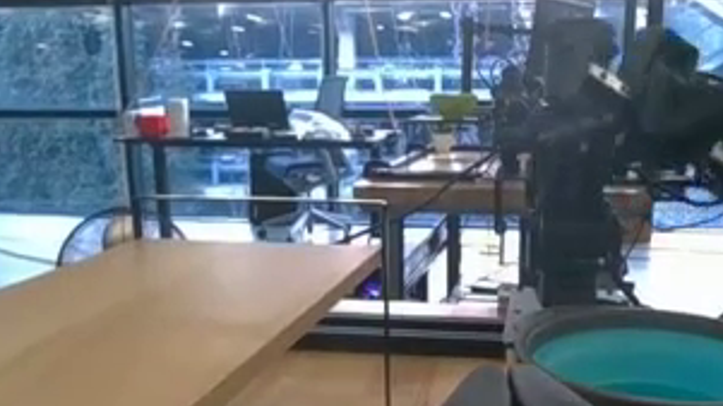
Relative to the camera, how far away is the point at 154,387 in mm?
325

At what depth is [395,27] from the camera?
14.446ft

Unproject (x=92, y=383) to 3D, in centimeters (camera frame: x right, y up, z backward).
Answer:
(-11.1, -7.5, -33.1)

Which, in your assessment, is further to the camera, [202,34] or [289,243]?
[202,34]

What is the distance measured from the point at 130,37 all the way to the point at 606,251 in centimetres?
447.1

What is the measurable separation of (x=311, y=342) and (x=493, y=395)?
2.431ft

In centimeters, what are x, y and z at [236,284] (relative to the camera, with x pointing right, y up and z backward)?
(-7.6, -5.1, -49.0)

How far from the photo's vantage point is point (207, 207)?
13.951 feet

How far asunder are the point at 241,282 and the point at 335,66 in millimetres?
4090

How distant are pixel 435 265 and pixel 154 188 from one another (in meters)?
2.028

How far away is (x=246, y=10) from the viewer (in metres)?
4.622

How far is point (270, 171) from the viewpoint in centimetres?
405.8

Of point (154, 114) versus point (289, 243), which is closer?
point (289, 243)

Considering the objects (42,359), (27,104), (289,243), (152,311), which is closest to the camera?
(42,359)

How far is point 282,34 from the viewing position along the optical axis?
4.583 metres

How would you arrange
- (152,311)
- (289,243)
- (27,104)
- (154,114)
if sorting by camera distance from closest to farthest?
(152,311) → (289,243) → (154,114) → (27,104)

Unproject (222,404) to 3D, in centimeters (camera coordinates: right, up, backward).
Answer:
(-5.8, -8.5, -32.9)

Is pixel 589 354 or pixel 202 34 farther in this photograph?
pixel 202 34

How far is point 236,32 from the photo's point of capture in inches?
182.80

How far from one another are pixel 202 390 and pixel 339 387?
0.397 metres

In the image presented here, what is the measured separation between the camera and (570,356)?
1.986ft

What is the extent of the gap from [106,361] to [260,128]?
152.72 inches

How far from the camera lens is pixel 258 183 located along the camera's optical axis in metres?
4.077
